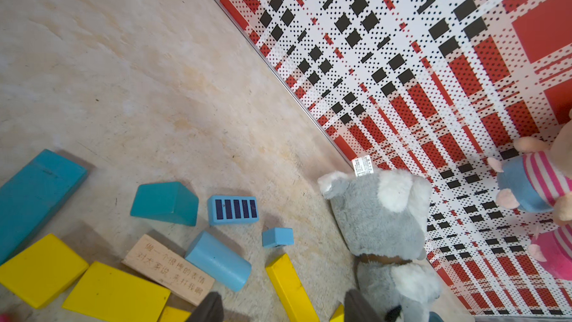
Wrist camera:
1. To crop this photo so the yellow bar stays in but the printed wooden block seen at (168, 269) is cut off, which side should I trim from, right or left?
Left
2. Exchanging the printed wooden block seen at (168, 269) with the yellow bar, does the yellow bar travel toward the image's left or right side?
Left
